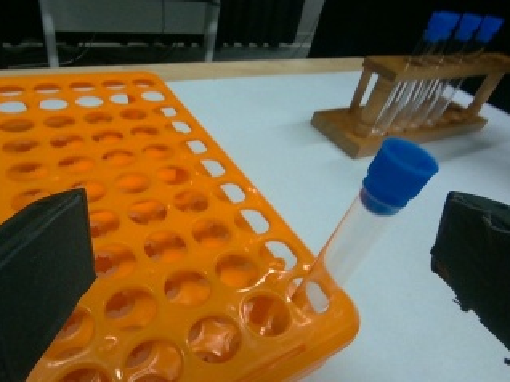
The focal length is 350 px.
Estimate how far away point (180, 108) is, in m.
0.246
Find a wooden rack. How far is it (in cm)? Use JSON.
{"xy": [344, 124], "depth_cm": 34.8}
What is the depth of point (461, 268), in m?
0.076
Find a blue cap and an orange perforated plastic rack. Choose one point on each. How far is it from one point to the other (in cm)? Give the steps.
Blue cap: pixel (403, 169), depth ≈ 9.2 cm
Orange perforated plastic rack: pixel (188, 315), depth ≈ 12.7 cm
Offset across the image ≈ 8.0 cm
Depth offset = 12.7 - 9.2 = 3.5 cm
Straight-line distance = √(offset across the image² + depth offset²) = √(8.0² + 3.5²) = 8.7 cm
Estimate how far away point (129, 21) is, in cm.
159.2
